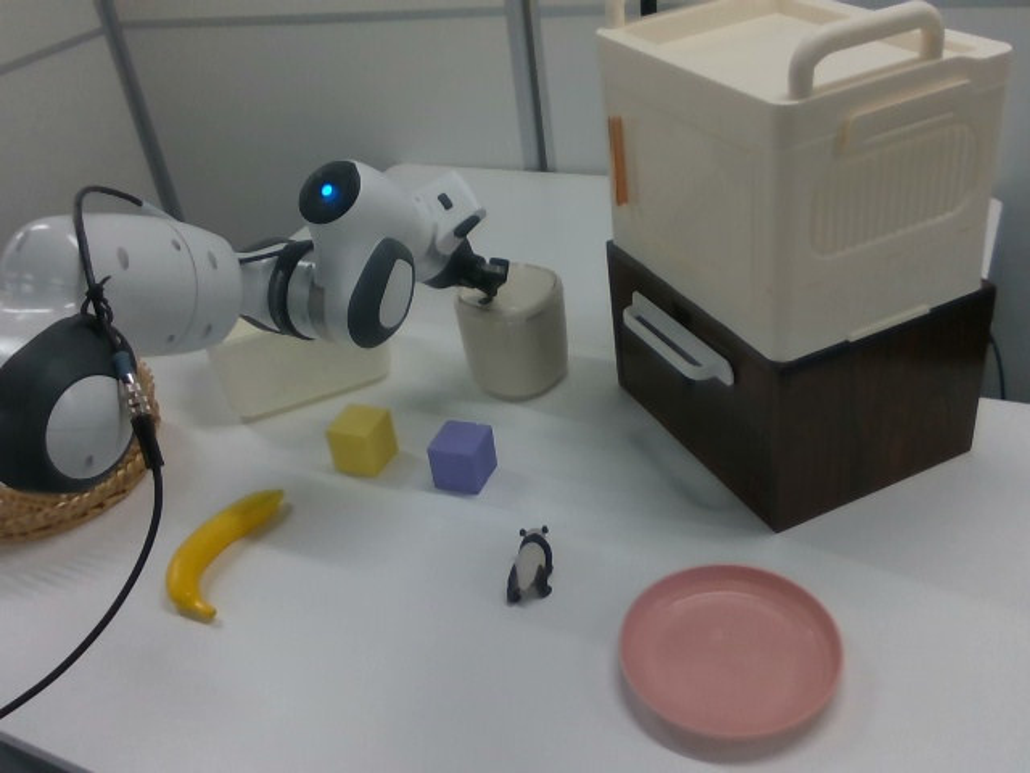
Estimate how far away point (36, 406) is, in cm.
59.6
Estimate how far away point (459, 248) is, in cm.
110.3
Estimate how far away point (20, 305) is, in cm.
67.0
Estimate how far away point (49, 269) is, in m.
0.669
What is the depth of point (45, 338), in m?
0.625
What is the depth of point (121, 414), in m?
0.640
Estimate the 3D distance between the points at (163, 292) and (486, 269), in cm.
48.8
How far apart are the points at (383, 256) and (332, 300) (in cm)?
6.6
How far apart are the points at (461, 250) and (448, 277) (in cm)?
3.4
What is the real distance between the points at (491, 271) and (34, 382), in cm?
62.9
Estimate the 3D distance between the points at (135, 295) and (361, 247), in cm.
28.2
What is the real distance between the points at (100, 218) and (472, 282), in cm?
52.4
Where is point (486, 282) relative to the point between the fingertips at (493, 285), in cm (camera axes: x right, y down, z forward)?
-0.7, 0.1, -5.2
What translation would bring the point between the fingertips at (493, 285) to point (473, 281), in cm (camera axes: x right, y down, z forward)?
-2.1, 0.3, -8.3
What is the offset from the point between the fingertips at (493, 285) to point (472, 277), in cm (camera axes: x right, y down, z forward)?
-2.3, -0.1, -8.7
